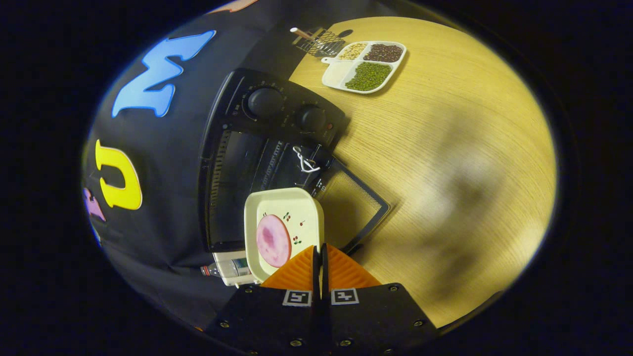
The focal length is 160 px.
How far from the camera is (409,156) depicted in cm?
16.8

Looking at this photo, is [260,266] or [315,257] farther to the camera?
[260,266]

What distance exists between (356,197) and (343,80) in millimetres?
225

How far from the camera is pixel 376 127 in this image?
20.2 cm

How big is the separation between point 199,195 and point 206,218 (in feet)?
0.164

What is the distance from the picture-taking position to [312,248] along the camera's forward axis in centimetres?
13.2

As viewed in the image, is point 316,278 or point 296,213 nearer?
point 316,278

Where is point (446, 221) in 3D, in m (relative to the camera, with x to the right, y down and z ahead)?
(0.144, 0.051, 0.129)

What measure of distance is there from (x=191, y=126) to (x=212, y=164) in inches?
13.40

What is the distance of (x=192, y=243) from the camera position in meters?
0.527

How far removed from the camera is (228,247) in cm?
22.5

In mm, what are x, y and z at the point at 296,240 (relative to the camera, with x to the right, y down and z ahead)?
(-25, 76, 170)

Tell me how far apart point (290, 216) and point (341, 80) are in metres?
0.264

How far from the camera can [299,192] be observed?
159 mm

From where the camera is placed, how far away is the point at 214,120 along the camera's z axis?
12.1cm

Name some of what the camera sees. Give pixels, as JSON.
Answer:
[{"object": "open electric oven", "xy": [257, 163]}]

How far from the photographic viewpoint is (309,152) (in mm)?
222

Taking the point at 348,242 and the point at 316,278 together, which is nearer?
the point at 316,278
